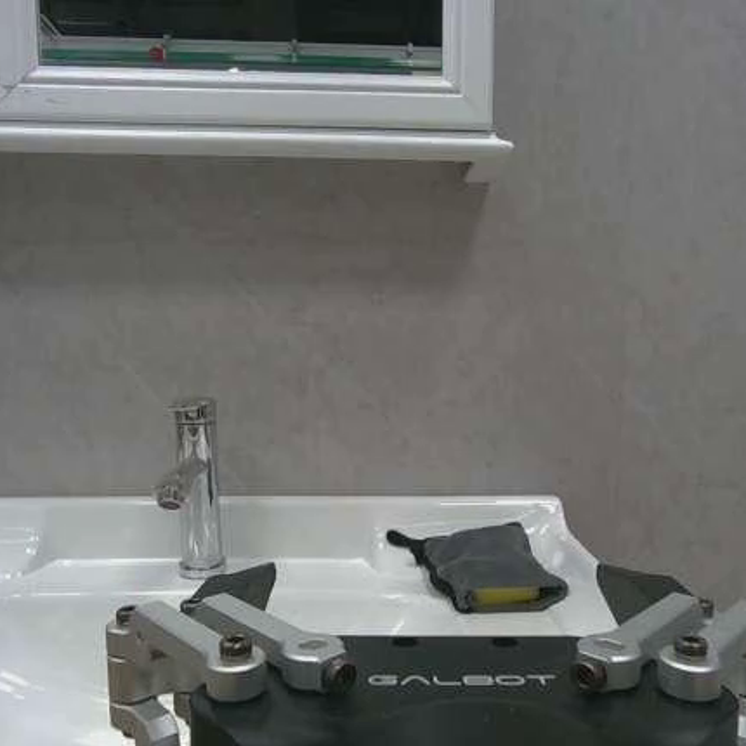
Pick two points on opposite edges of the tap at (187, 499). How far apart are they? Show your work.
Real size ~ 18.9 cm
Opposite edges: (182, 402), (192, 577)
Apparent size = sqrt((192 - 182)**2 + (577 - 402)**2) = 175 px
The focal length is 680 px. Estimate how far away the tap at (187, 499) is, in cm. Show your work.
Depth = focal length * real size / apparent size = 680 * 18.9 / 175 = 73.4 cm
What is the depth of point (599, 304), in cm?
80.1
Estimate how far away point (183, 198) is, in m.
0.758
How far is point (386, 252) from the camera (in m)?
0.779
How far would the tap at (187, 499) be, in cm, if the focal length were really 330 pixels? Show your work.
Depth = focal length * real size / apparent size = 330 * 18.9 / 175 = 35.6 cm
